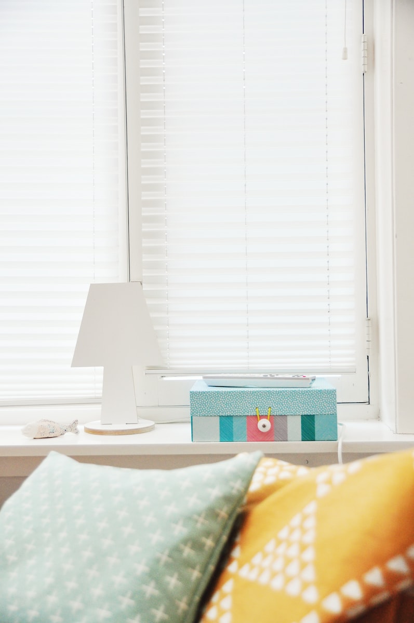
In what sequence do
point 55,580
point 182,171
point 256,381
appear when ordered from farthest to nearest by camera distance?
point 182,171 → point 256,381 → point 55,580

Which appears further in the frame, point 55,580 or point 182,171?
point 182,171

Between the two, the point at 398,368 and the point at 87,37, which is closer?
the point at 398,368

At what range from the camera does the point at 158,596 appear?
0.69 meters

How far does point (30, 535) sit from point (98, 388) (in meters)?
0.88

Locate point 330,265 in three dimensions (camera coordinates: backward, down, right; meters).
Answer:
(-1.63, -0.14, 0.37)

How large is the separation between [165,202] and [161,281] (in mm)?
244

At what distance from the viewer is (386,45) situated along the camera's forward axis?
58.3 inches

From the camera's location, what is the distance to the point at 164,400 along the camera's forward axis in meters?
1.65

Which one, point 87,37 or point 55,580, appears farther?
point 87,37

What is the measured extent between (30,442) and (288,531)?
927 mm

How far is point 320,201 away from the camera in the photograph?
1.64m

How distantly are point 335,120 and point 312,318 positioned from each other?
2.00 ft

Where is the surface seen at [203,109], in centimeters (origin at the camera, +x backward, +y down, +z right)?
(-166, -62, -1)

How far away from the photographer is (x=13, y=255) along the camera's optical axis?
1.69 metres

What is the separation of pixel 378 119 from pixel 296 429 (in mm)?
936

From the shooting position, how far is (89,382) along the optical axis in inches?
65.9

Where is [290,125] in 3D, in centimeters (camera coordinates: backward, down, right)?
(-164, -57, 25)

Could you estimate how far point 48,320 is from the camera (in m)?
1.68

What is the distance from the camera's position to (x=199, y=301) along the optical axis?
5.41 feet

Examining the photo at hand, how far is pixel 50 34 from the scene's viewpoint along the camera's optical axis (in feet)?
5.58

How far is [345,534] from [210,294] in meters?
1.10

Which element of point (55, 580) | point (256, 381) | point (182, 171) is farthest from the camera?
point (182, 171)
